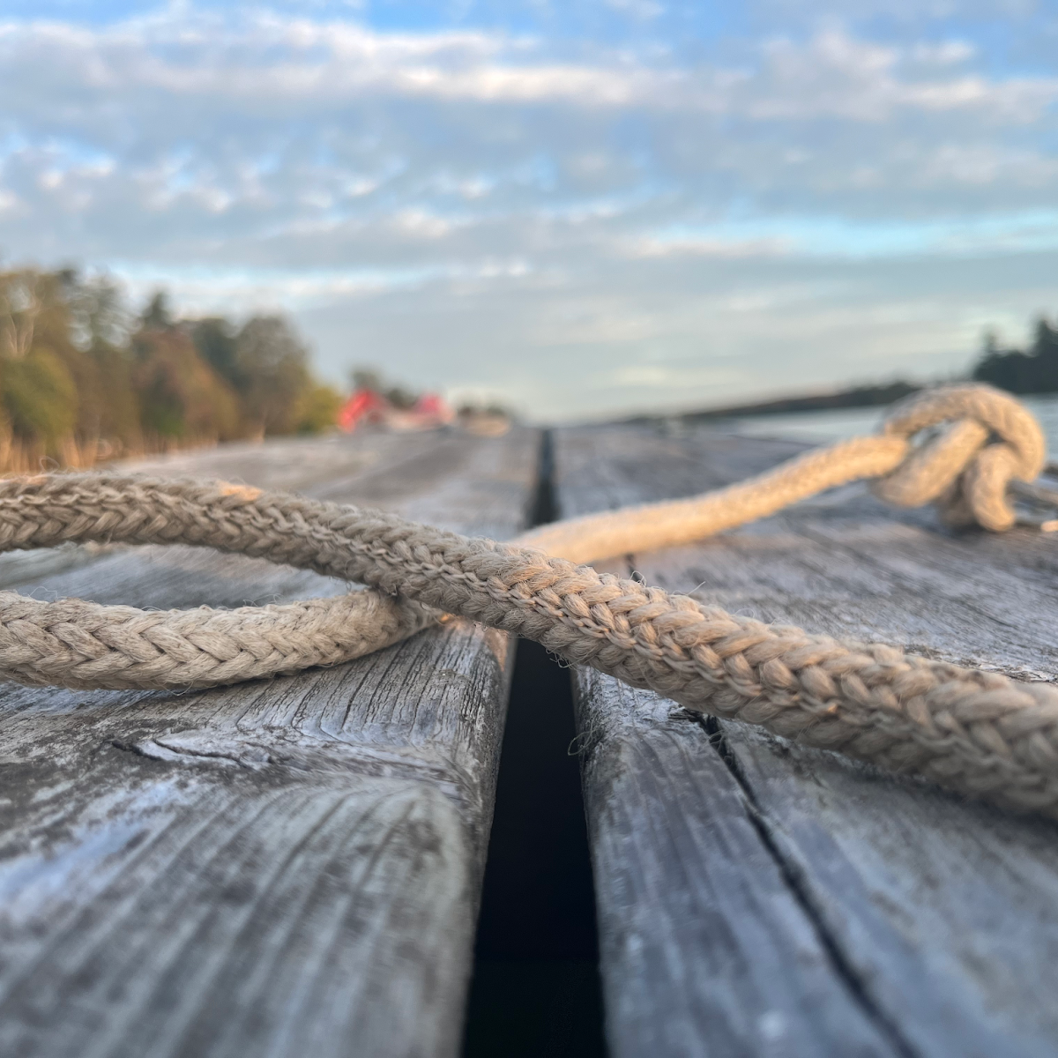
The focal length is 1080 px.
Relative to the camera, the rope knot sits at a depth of 31.6 cm.
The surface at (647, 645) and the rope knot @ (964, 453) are 11.9 cm apart.
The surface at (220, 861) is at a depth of 26.4 cm.
